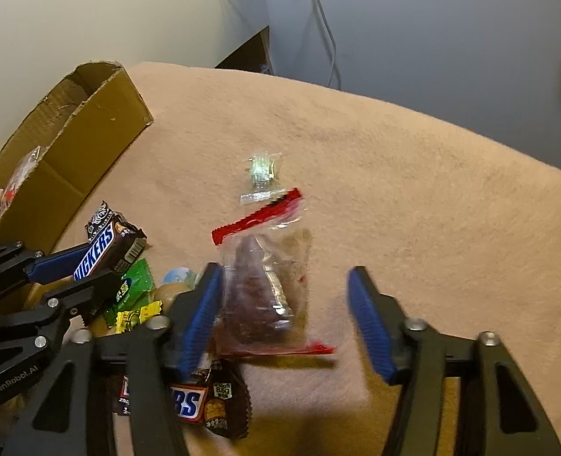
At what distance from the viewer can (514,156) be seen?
0.138 m

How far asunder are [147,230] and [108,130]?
3.90 inches

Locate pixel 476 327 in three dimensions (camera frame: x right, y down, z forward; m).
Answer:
(0.097, 0.052, 0.103)

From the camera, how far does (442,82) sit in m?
0.441

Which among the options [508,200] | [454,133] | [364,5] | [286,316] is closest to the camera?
[286,316]

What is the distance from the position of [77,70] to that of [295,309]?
36.1 centimetres

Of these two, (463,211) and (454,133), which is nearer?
(463,211)

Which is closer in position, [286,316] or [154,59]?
[286,316]

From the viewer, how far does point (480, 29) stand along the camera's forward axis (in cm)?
29.0

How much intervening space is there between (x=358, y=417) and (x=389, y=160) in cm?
14.4

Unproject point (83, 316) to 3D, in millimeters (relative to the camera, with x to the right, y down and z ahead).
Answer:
(-120, 57, 129)

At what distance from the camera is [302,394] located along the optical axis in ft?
0.361

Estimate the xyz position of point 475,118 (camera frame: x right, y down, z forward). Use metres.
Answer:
(0.437, -0.233, 0.456)

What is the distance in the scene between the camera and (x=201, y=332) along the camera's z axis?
0.268 feet

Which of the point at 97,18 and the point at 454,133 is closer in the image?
the point at 454,133

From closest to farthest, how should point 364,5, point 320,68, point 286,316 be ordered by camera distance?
point 286,316, point 364,5, point 320,68

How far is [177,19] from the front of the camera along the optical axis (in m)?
0.347

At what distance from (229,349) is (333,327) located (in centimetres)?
4.9

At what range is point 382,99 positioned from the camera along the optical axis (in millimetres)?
576

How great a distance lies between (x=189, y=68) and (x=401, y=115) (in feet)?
0.754

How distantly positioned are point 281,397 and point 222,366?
0.031m

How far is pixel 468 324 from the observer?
10.6 cm

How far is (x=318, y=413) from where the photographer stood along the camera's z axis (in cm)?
10.5
